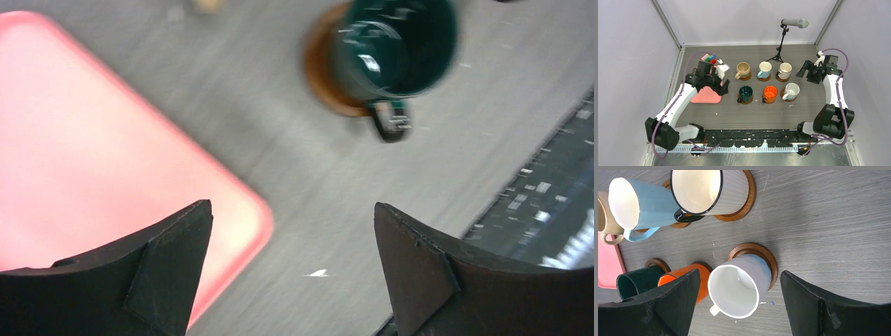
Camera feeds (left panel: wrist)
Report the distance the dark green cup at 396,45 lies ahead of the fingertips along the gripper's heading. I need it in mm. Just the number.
186

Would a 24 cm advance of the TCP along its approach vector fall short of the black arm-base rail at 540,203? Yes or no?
No.

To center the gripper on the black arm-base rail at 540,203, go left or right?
right

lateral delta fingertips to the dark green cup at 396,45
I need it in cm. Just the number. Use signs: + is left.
-9.5

